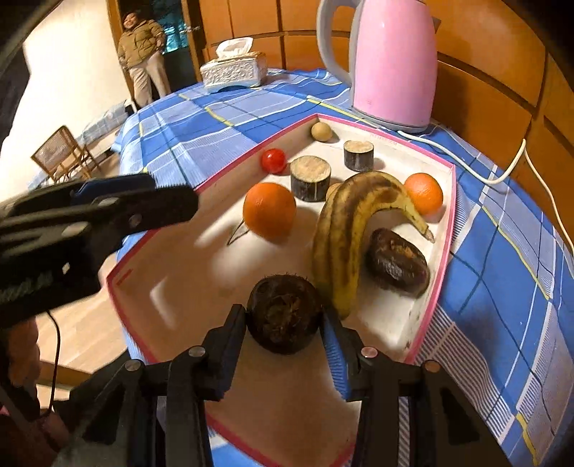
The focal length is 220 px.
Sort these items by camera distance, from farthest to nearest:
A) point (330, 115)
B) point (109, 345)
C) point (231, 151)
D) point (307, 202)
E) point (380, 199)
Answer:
point (109, 345) → point (330, 115) → point (231, 151) → point (307, 202) → point (380, 199)

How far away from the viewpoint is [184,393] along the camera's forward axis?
0.178ft

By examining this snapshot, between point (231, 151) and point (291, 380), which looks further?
point (231, 151)

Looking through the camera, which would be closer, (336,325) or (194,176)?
(336,325)

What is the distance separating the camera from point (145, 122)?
0.42m

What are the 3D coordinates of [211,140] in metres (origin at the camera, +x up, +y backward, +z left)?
(0.163, -0.286, 0.104)

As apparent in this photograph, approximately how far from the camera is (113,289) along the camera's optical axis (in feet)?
0.41

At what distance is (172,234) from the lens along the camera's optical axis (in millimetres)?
165

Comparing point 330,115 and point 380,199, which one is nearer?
point 380,199

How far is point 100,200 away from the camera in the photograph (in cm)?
6.1

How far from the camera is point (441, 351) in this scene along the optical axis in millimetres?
112

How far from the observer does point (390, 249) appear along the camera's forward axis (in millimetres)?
123

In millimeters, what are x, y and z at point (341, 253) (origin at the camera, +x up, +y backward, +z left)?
(-2, -122, -33)

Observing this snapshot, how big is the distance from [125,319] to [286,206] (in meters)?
0.13

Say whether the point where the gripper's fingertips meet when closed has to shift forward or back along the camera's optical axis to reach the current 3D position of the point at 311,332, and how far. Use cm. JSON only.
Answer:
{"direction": "back", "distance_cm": 2.8}

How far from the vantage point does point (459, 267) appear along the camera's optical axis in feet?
0.47

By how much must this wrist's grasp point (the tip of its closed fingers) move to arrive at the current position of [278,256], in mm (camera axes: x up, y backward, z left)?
(33, -33, 4)

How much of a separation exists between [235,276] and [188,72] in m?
2.35

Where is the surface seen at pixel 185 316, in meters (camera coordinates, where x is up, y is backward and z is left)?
(-0.046, -0.139, 0.067)

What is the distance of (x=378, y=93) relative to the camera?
0.791 ft

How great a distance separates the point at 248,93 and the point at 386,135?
0.40m

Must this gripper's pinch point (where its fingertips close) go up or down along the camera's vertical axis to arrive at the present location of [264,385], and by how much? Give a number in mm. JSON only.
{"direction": "down", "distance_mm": 43}

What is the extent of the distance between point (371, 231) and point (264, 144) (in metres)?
0.14

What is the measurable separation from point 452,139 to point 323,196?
0.32 meters

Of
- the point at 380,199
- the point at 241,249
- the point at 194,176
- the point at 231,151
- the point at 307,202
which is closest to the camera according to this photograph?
the point at 380,199

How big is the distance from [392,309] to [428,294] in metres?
0.03

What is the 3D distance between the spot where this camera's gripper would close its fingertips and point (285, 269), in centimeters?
3.5
